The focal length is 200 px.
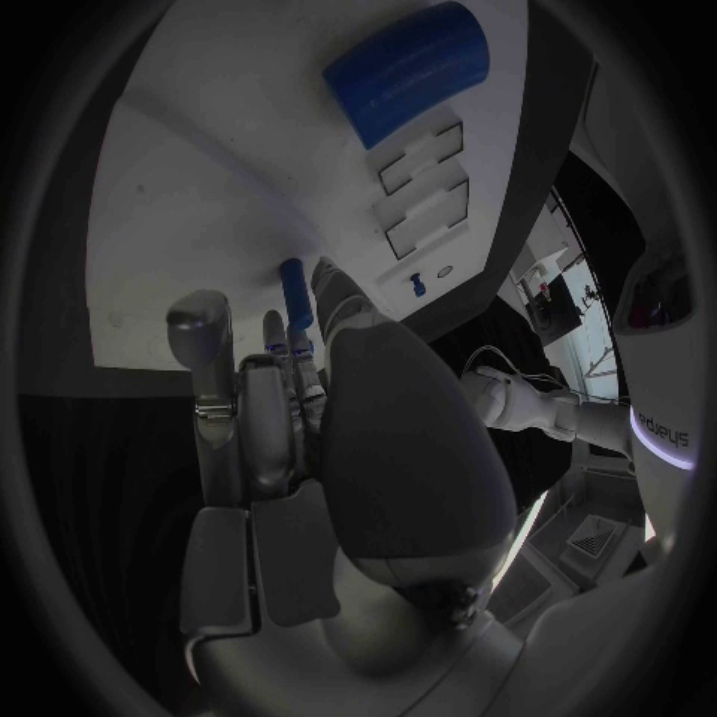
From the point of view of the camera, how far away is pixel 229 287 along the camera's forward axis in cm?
11.5

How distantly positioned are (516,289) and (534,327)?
290 millimetres

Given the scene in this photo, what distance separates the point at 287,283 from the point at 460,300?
0.408 meters

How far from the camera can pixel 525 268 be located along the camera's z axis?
1.141 m

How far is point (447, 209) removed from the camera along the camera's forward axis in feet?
0.396

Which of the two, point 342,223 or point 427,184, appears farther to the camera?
point 342,223

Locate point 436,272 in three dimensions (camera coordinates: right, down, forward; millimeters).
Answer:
(104, -85, 228)

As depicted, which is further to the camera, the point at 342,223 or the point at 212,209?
the point at 342,223

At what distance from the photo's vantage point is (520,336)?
1.168m

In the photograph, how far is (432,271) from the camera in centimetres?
22.1

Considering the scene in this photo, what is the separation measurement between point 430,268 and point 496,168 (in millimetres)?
114

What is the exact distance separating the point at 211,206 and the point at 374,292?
0.591 ft

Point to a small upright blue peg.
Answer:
[295,292]

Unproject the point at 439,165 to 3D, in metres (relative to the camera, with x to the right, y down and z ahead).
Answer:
(0.052, -0.092, 0.092)

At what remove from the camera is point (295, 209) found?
104 mm

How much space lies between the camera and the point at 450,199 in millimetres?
112

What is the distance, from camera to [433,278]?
242 millimetres

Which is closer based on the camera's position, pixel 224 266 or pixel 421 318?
pixel 224 266
